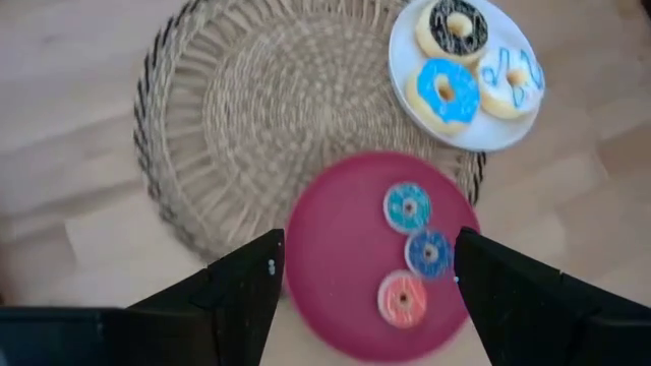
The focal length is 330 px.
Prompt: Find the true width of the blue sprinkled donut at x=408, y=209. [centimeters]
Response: 4.7

